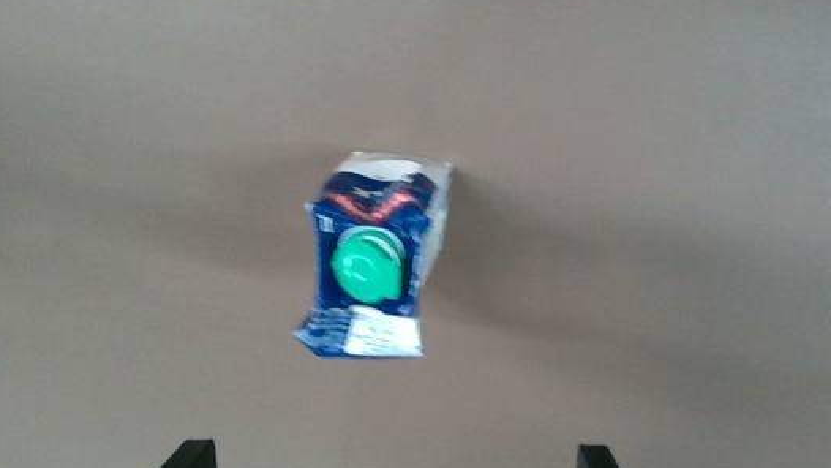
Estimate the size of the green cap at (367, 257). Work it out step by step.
True size: about 3.5 cm
Endpoints: (367, 228), (367, 302)
Apparent size = 302 - 228 = 74 px
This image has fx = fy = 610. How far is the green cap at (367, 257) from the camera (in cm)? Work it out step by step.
Depth = focal length * true size / apparent size = 610 * 3.5 / 74 = 28.9 cm
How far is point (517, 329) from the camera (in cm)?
49.8
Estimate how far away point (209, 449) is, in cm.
16.2
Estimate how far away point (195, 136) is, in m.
0.469
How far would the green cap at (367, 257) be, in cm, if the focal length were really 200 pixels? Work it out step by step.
Depth = focal length * true size / apparent size = 200 * 3.5 / 74 = 9.5 cm
